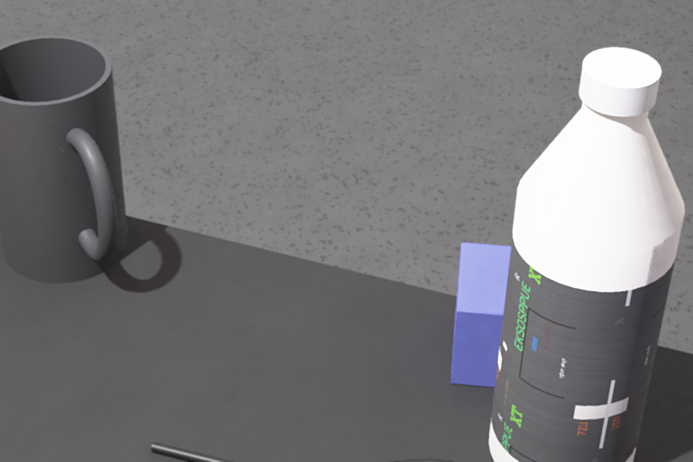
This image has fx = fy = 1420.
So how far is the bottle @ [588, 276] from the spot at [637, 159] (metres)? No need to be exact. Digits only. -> 0.05
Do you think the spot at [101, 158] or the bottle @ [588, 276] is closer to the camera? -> bottle @ [588, 276]
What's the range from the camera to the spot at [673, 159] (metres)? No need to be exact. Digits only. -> 2.15
